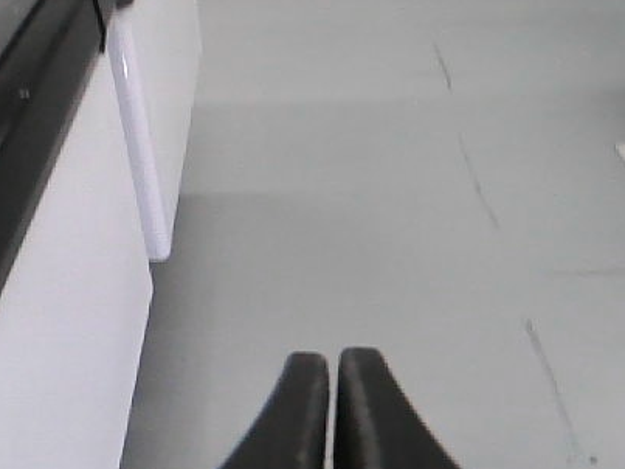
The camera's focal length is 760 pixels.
How far from the camera would you say point [78, 328] is? [cm] Leave out the unit. Answer: 74
In this picture, how far from the camera is point [555, 69]? [cm] Leave out the unit. Answer: 238
What's the distance from my viewpoint to point [521, 392]? [cm] Leave out the unit. Answer: 138
Depth to point [493, 336], please. [cm] Leave out the unit. Answer: 149
Who's farther from the camera here, point [304, 196] or point [193, 78]? Answer: point [304, 196]
Guess how far point [341, 302] is from the lens. [cm] Leave out the unit. Answer: 157
Distance between point [493, 336] and point [555, 69] please
[cm] Leave out the unit. Answer: 122
